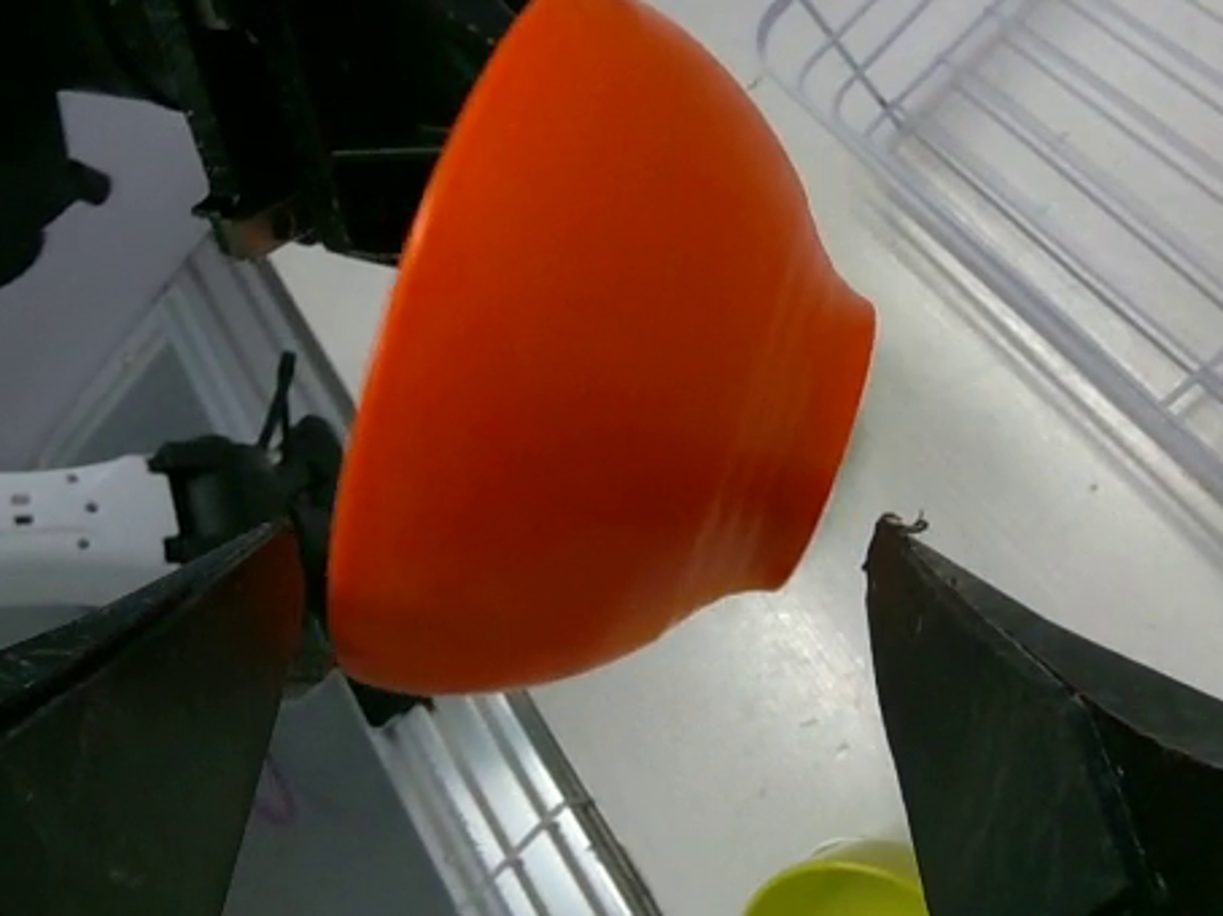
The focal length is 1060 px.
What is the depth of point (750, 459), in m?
0.137
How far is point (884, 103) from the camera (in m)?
0.533
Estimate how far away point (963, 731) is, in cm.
10.6
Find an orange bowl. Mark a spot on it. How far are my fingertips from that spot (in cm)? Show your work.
Where the fingertips would meet: at (578, 552), depth ~ 14.9 cm
Orange bowl: at (623, 356), depth ~ 12.2 cm
Forward = object depth - fingertip depth = 12.2 - 14.9 = -2.7 cm
Right of the fingertips ~ 0.6 cm
Down from the fingertips ~ -2.6 cm
Distance = sqrt(forward**2 + right**2 + down**2) = sqrt((-2.7)**2 + 0.6**2 + (-2.6)**2) = 3.8 cm
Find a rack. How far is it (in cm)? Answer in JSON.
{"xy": [1138, 49], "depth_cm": 47.9}
